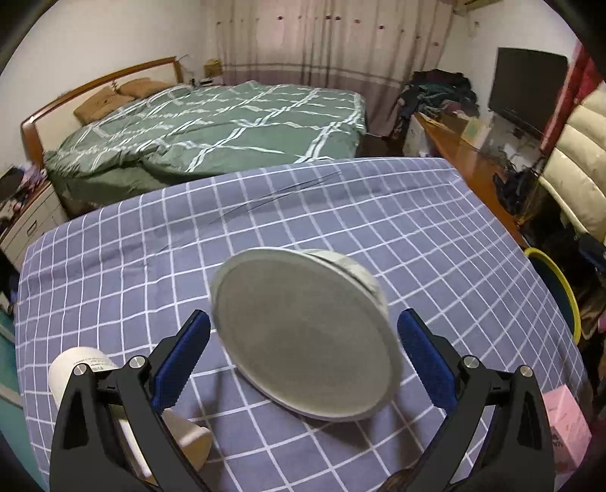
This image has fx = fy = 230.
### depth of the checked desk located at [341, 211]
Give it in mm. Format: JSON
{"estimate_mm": 229}

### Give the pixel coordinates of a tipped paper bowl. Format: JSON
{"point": [303, 333]}

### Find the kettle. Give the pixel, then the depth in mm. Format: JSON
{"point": null, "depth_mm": null}

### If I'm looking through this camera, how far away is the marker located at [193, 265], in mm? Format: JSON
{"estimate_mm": null}

